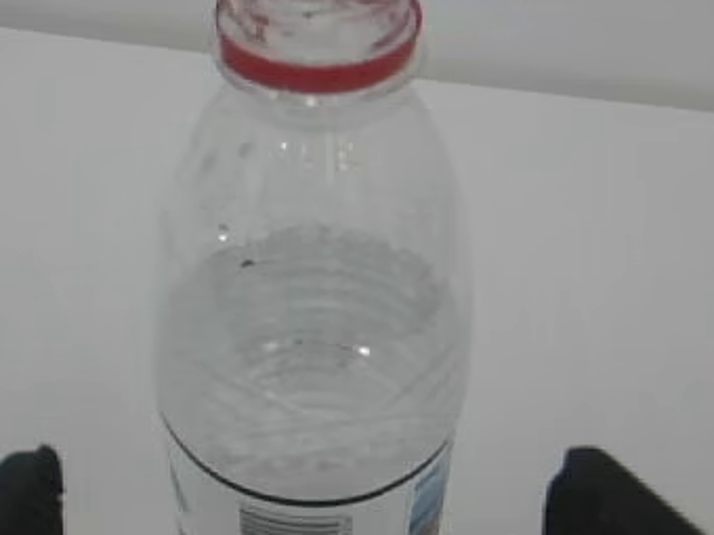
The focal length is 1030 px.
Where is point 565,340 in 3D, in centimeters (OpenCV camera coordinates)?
(7.9, 2.8, 39.3)

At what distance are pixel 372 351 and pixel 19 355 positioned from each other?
9.04 inches

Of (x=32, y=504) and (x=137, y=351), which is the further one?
(x=137, y=351)

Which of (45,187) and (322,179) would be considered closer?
(322,179)

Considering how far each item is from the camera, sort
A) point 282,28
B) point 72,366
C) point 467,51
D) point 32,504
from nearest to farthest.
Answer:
1. point 32,504
2. point 282,28
3. point 72,366
4. point 467,51

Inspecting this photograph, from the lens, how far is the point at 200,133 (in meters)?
0.48

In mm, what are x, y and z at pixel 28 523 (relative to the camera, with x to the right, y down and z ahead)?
(-33, 26, 102)

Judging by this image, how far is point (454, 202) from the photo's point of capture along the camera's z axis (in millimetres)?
451

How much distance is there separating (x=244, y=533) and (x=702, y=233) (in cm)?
29.7

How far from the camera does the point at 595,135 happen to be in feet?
1.61

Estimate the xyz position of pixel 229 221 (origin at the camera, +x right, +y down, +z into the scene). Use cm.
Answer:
(-2.1, -0.8, 17.1)

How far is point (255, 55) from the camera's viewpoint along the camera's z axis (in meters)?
0.15

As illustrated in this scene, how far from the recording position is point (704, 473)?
351mm

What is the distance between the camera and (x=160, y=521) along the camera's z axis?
327mm

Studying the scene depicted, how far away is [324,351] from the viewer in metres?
0.18

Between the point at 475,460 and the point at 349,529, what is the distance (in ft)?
0.51

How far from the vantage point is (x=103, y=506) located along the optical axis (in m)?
0.33

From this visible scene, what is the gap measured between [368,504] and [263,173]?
0.236 ft

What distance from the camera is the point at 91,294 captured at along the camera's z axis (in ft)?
1.31

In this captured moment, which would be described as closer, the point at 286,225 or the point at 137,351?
the point at 286,225

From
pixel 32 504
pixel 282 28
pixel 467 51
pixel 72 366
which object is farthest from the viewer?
pixel 467 51

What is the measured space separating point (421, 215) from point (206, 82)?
0.14 metres
